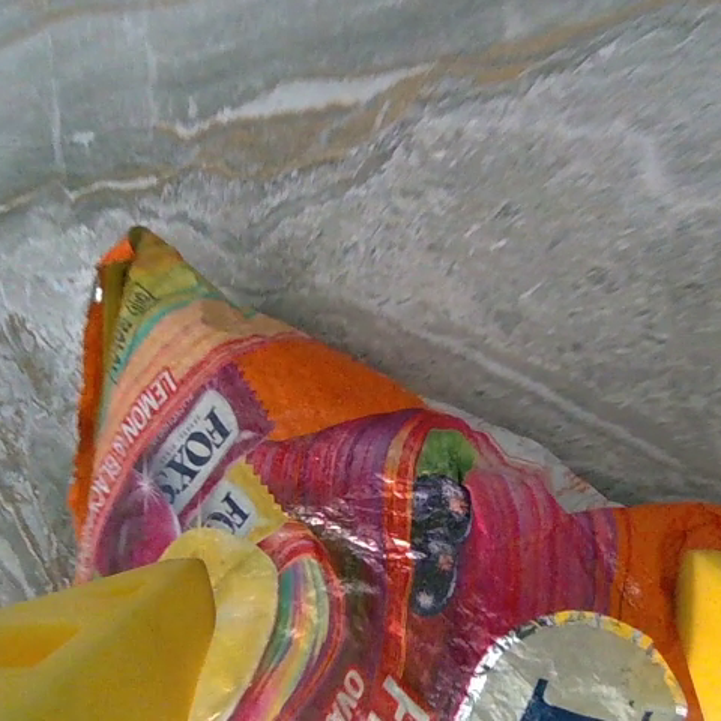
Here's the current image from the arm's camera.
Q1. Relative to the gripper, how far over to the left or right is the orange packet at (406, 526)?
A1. left 0.6 cm

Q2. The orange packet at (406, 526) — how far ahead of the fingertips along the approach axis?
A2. approximately 0.8 cm

